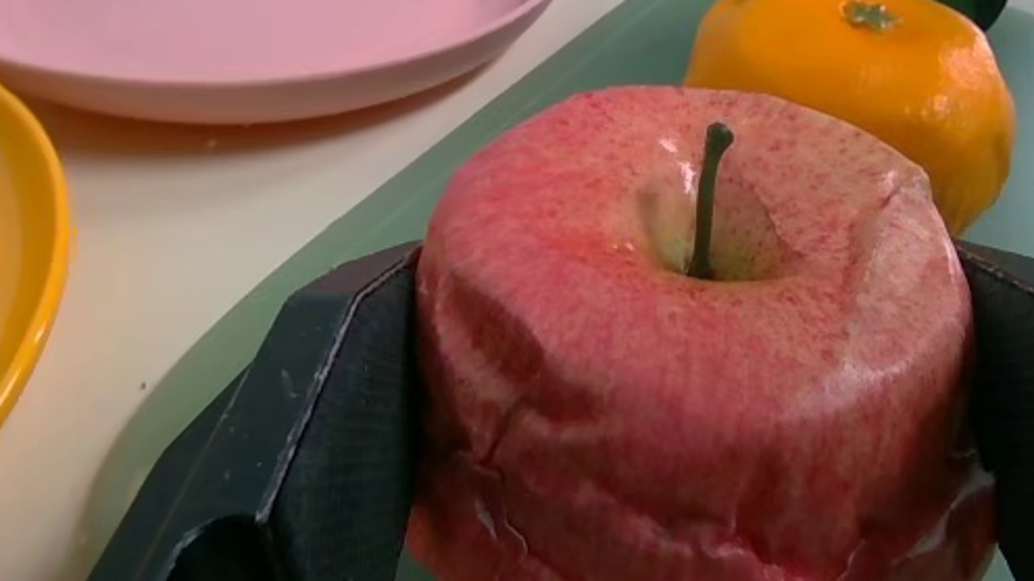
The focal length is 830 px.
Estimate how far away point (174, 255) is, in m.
0.170
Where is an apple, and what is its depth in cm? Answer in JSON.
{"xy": [701, 475], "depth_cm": 6.8}
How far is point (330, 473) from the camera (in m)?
0.066
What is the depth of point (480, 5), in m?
0.258
